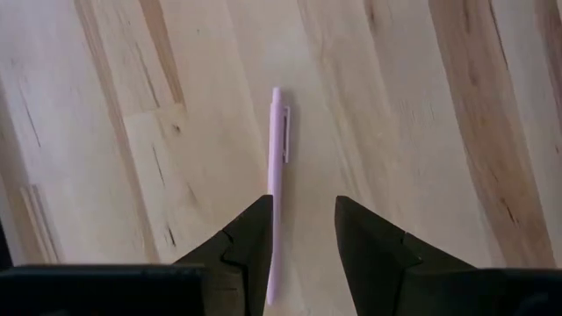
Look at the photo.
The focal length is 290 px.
What's the horizontal offset of the pink pen seen at (277, 183) from the tool tip in this view? Measure in millimeters.
Answer:
left by 14 millimetres
i need the depth for the pink pen seen at (277, 183)
A) 187 millimetres
B) 332 millimetres
C) 105 millimetres
D) 592 millimetres
Answer:
A
